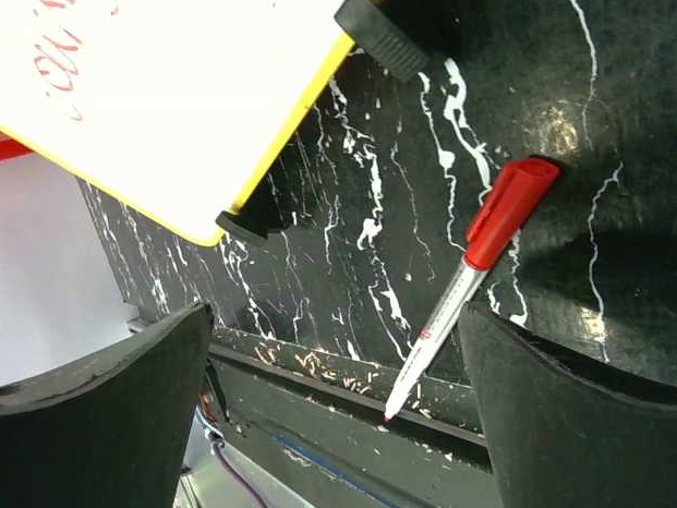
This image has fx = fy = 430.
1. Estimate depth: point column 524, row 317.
Somewhere near 0.161 metres.
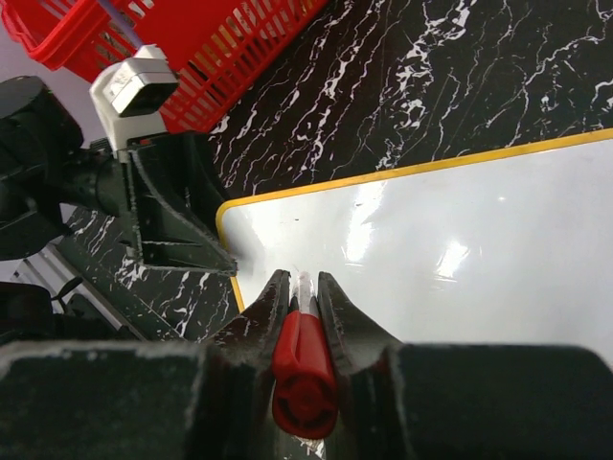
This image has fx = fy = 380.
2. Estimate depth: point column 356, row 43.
Somewhere near 0.534 metres.
